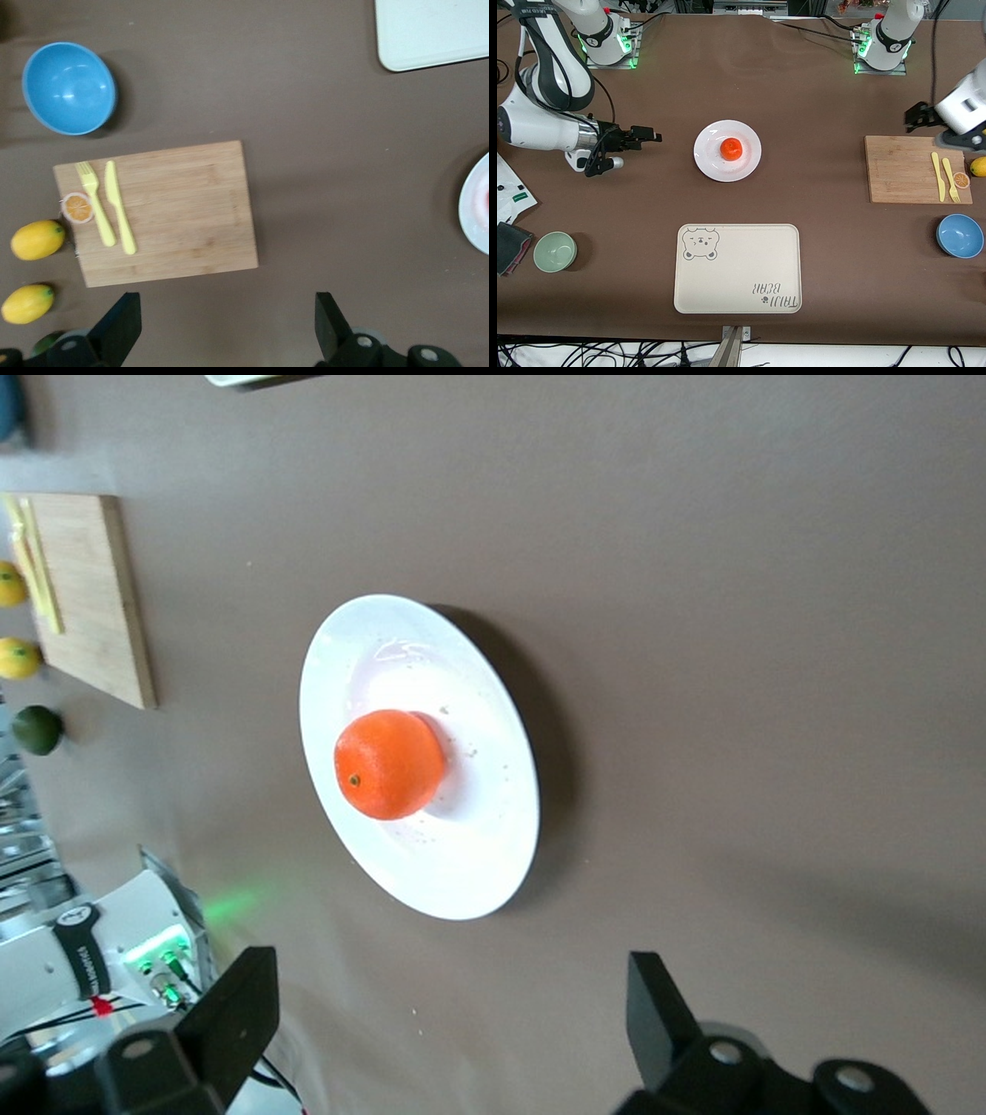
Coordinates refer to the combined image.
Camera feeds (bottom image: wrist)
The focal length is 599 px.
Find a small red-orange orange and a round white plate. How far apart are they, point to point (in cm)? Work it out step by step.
Small red-orange orange: pixel (390, 762), depth ~ 37.4 cm
Round white plate: pixel (470, 862), depth ~ 40.6 cm
Difference in the image plane ~ 8.4 cm
Depth difference = 40.6 - 37.4 = 3.2 cm
Distance = sqrt(difference in the image plane**2 + depth difference**2) = sqrt(8.4**2 + 3.2**2) = 9.0 cm
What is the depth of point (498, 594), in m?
0.351
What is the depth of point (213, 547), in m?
0.536
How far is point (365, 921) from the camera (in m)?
0.551
